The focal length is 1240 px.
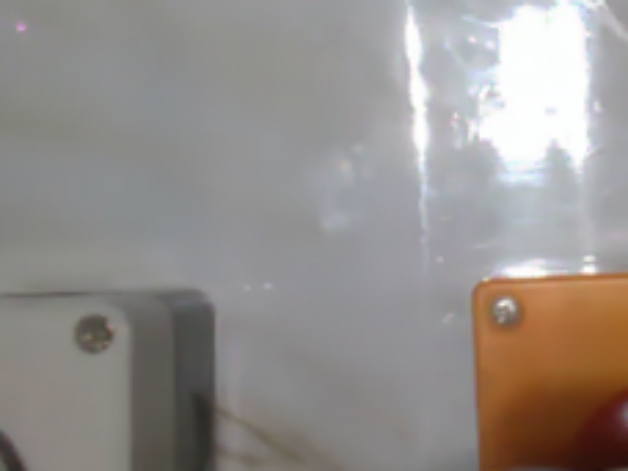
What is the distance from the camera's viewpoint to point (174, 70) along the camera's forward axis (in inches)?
13.14

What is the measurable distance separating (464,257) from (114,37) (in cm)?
10.8

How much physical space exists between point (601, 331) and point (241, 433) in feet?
0.37

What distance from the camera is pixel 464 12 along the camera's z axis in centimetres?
32.1

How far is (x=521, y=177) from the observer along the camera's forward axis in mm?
318

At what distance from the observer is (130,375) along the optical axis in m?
0.27

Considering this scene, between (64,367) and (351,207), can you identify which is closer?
(64,367)

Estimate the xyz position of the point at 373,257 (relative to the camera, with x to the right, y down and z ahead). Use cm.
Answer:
(1.5, 0.6, 32.4)

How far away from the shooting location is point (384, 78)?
324 mm

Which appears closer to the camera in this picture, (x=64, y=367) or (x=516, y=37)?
(x=64, y=367)

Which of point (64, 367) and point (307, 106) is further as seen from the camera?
point (307, 106)

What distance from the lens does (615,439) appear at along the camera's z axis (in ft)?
0.76

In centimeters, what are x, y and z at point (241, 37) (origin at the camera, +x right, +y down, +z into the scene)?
(-1.9, -5.2, 33.1)

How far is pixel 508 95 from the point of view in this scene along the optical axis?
31.9cm

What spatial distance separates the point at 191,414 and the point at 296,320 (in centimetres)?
3.7

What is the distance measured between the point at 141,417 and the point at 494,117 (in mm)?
116

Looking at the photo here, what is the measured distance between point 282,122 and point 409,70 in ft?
0.12

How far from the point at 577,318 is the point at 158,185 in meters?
0.13

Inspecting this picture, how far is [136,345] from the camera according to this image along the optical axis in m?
0.27

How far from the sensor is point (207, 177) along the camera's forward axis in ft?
1.09

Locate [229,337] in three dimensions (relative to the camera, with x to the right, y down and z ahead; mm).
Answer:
(-21, 26, 330)
